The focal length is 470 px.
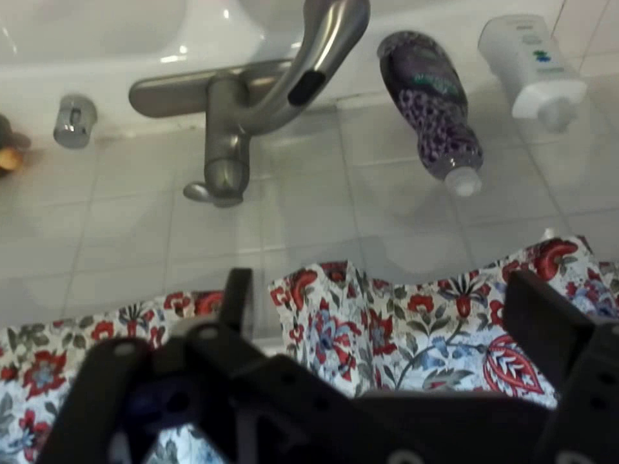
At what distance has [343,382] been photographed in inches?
14.82

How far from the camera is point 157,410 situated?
11.0cm

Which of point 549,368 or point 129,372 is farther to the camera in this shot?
point 549,368

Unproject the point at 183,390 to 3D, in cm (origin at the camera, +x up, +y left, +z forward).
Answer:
(-3.8, 3.0, 11.2)

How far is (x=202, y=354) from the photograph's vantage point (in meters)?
0.107

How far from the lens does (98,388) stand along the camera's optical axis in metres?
0.093

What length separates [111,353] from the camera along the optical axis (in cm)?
10.3

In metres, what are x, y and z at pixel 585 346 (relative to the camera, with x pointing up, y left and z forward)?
(-0.027, -0.066, 0.115)

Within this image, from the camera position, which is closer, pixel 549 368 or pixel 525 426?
pixel 525 426

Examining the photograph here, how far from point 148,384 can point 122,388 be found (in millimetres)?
11

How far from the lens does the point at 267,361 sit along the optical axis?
0.097m

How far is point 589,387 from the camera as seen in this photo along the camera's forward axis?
0.299ft

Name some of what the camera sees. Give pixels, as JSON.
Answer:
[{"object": "purple soap bottle", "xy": [432, 110]}, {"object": "faucet", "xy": [225, 128]}, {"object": "white pump bottle", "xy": [536, 70]}]

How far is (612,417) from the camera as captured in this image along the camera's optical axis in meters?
0.083

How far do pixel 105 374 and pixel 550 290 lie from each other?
0.122 m

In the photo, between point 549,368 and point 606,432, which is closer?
point 606,432

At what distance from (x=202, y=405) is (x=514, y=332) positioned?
0.103 m
